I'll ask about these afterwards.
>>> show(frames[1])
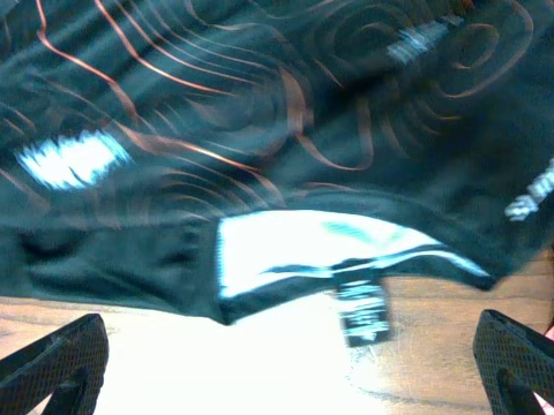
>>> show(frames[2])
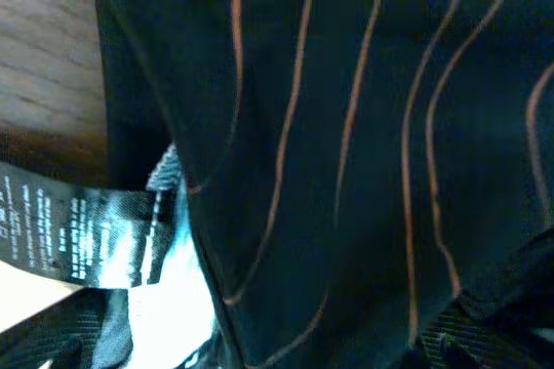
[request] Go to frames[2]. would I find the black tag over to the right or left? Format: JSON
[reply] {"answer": "left"}
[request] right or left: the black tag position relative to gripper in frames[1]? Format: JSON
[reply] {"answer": "right"}
